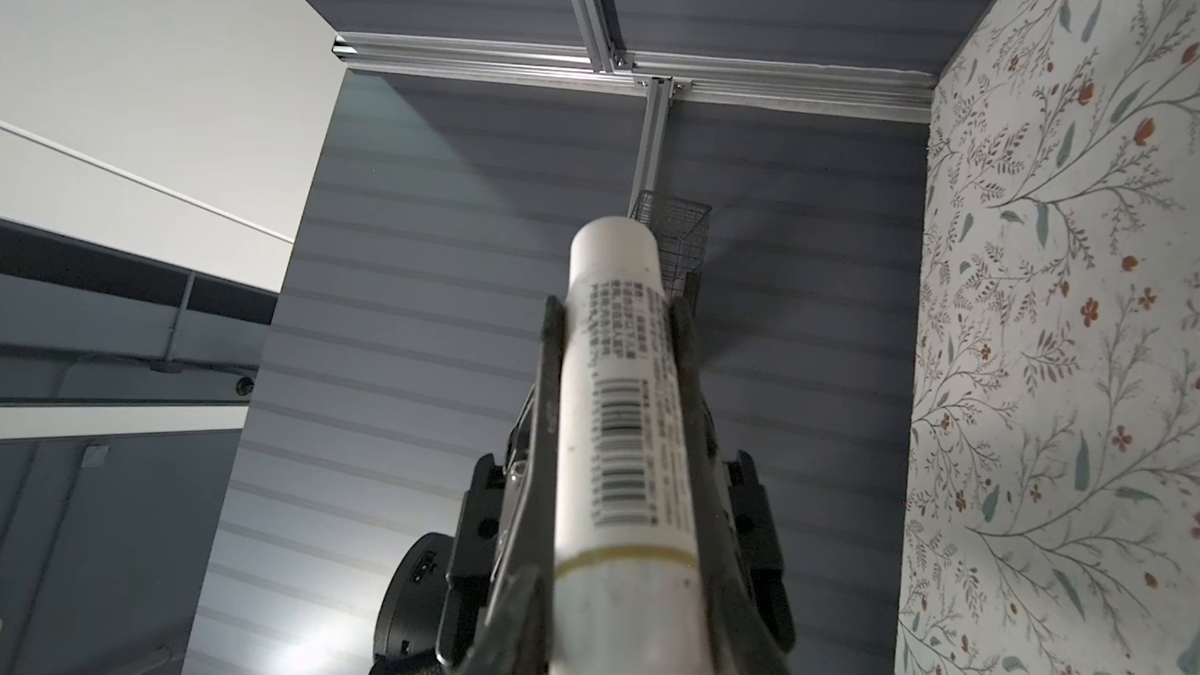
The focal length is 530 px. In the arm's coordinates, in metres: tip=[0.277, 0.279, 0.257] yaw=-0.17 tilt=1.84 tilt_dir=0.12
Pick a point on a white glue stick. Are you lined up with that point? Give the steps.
White glue stick: at (627, 588)
Where the gripper would land if lowered straight down: right of the image
Gap right in the image ≈ -0.004 m
Gap up in the image ≈ -0.017 m
Image right, in the arm's axes = (cos(yaw), sin(yaw)) = (cos(-0.17), sin(-0.17)) = (0.986, -0.169)
Image up, in the arm's axes = (-sin(yaw), cos(yaw)) = (0.169, 0.986)
Move = gap right × image right + gap up × image up = -0.004 × (0.986, -0.169) + (-0.017) × (0.169, 0.986) = (-0.007, -0.016) m
Goal = tip + move = (0.277, 0.279) + (-0.007, -0.016) = (0.270, 0.263) m
Length of the move = √((-0.007)² + (-0.016)²) = 0.017 m
Lined up (within 0.02 m)? 0.017 < 0.02, so yes
